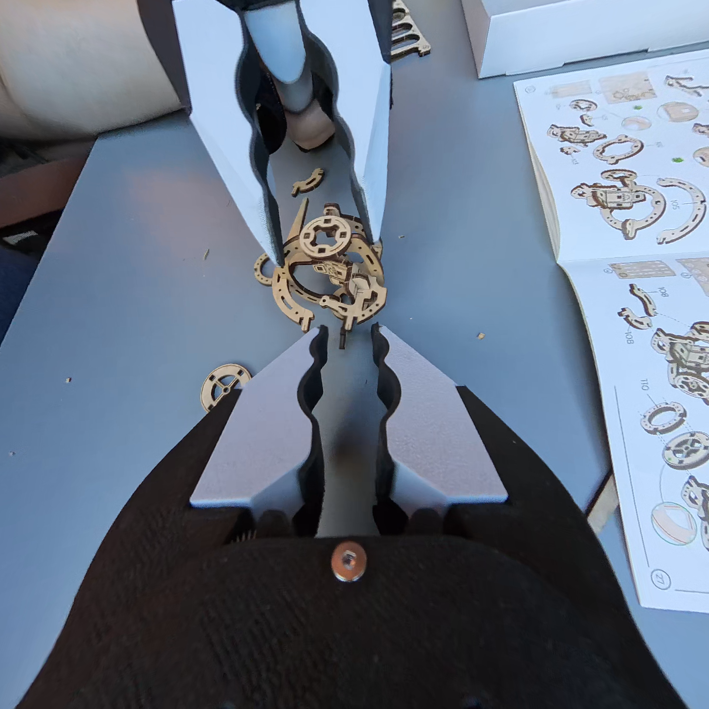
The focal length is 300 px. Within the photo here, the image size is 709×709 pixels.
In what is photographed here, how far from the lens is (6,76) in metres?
0.241

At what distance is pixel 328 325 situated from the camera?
170 millimetres

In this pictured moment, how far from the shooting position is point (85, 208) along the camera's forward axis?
0.237 m

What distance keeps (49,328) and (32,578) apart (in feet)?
0.478

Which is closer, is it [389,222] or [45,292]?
[389,222]

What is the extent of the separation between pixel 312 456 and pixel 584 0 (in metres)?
0.301

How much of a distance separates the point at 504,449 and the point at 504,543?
2.4cm

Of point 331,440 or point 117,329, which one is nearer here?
point 331,440

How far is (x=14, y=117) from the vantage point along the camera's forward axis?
26.5 cm

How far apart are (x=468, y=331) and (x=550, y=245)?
70 mm

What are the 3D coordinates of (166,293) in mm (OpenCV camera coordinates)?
(-123, -40, 195)

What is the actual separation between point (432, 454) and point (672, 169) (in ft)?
0.705

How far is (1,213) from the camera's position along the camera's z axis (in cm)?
38.4

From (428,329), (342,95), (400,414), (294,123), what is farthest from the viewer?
(294,123)

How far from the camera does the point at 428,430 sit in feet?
0.262

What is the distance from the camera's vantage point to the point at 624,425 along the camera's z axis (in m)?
0.125

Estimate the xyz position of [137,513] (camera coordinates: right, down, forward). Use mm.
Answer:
(-45, 33, 61)

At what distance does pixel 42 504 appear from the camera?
0.157 metres

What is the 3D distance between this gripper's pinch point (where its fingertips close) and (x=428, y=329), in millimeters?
42

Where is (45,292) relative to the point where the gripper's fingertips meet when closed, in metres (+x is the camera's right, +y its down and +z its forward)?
(-0.217, -0.031, 0.058)

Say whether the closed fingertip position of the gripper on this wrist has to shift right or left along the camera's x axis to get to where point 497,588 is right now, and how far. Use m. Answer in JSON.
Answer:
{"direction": "right", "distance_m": 0.024}

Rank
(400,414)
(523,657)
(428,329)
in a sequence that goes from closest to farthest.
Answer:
(523,657)
(400,414)
(428,329)

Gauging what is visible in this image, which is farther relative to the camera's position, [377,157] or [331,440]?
[331,440]

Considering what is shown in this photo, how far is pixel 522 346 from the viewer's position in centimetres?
14.9

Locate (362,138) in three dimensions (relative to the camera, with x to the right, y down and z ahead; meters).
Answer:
(0.003, -0.083, 0.114)

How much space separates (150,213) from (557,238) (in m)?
0.273

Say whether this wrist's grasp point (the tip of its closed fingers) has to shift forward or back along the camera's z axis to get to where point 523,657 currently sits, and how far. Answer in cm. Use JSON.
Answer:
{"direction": "back", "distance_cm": 11.3}
